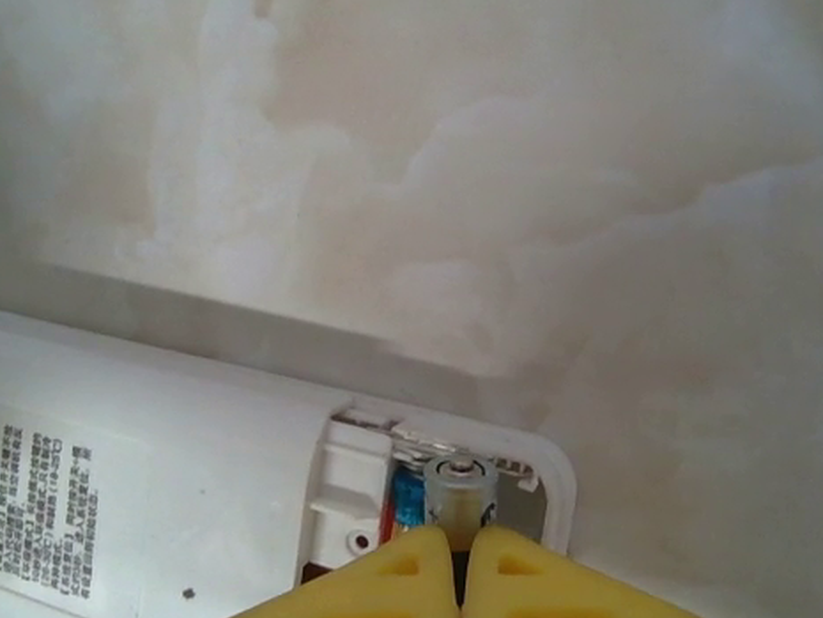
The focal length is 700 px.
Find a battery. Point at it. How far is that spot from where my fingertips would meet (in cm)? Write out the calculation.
Where the fingertips would meet: pixel (456, 568), depth ≈ 9.3 cm
Battery: pixel (461, 482), depth ≈ 8.9 cm
Forward = object depth - fingertip depth = 8.9 - 9.3 = -0.4 cm
Right of the fingertips ≈ 0.1 cm
Down from the fingertips ≈ -1.3 cm
Total distance = √(forward² + right² + down²) = √((-0.4)² + 0.1² + (-1.3)²) = 1.4 cm
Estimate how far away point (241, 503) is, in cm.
10.2
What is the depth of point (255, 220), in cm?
12.0
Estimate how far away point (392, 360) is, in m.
0.113
